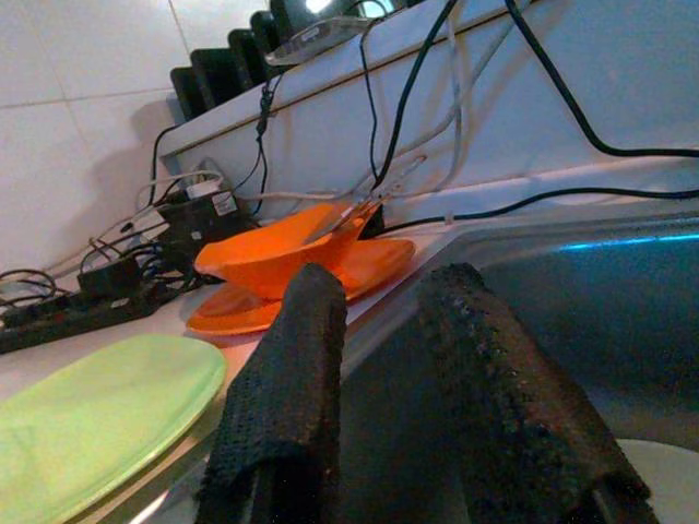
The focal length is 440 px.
**Question:** How far would I have to move to get from the pale round dish @ (x=666, y=464) to the spot at (x=541, y=176) in a straight line?
**Answer:** 0.27 meters

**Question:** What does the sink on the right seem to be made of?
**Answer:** The sink seems to be made of metal, probably stainless steel.

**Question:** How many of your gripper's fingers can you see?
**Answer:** I can see two gripper fingers.

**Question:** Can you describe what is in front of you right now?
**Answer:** I'm looking at a counter beside a sink, with a light green plate on the left and an orange bowl sitting on an orange plate further back. Behind them are a power strip, plugs and many tangled cables, with more cables hanging against the wall. A pale dish is partly visible at the lower right.

**Question:** How much distance separates the camera from the pale round dish @ (x=666, y=464)?
**Answer:** 0.30 meters

**Question:** Is the spot at (x=541, y=176) more than 0.21 meters from where the picture was taken?
**Answer:** yes

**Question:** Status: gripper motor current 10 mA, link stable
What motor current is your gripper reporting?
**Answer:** 10 mA

